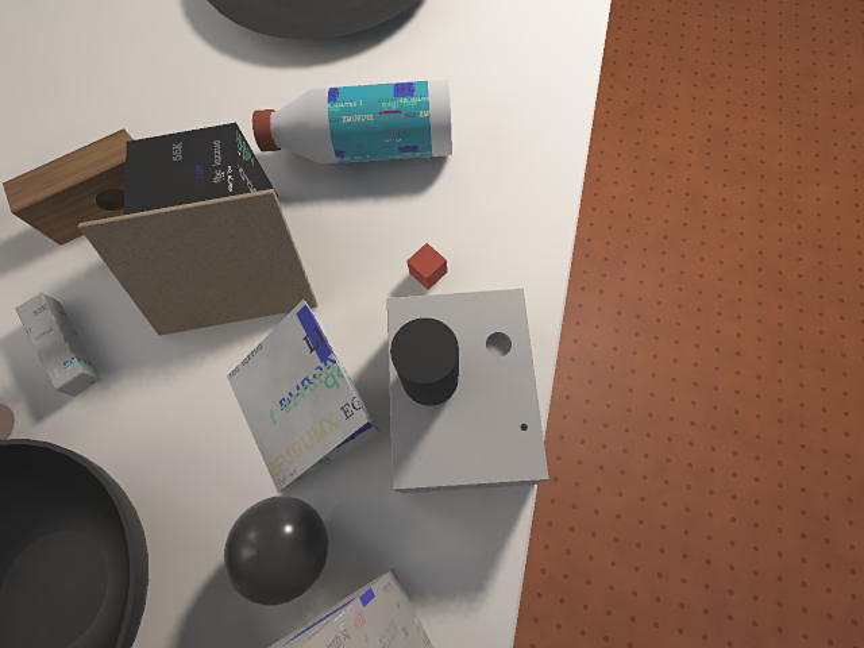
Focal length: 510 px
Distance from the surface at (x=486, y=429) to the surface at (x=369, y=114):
0.237 m
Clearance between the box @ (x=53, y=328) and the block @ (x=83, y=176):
0.049 m
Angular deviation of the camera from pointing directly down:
20 degrees
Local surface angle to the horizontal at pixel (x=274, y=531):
25 degrees
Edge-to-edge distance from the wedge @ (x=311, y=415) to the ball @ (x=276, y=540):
0.014 m
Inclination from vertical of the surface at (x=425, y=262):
90 degrees
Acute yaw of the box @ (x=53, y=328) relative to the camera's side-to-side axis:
53 degrees
